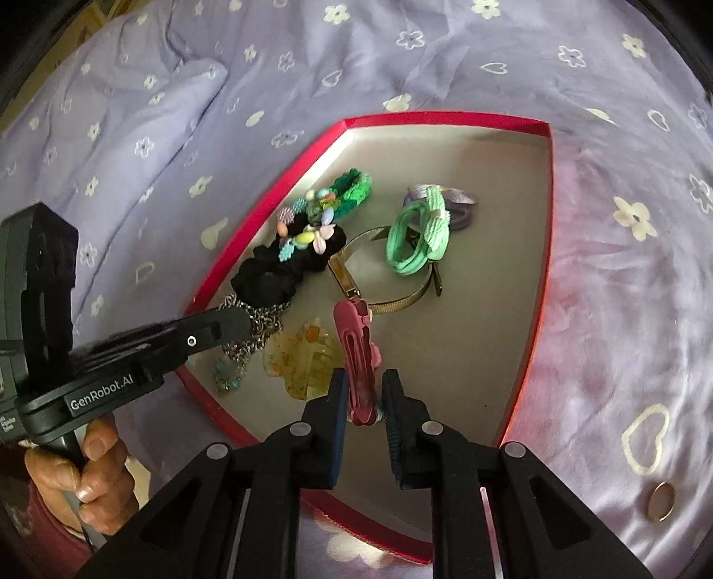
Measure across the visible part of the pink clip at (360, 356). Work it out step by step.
Real size ~ 5.7 cm
Edge pixels: (351, 301), (371, 424)
Size in pixels = sqrt((371 - 351)**2 + (424 - 301)**2) = 125 px
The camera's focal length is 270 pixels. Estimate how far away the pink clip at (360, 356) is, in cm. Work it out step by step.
Depth = focal length * real size / size in pixels = 270 * 5.7 / 125 = 12.3 cm
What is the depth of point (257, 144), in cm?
30.6
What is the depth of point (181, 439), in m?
0.128
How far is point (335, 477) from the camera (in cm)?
6.7
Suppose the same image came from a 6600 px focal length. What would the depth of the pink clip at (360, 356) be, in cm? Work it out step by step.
Depth = focal length * real size / size in pixels = 6600 * 5.7 / 125 = 301.0 cm
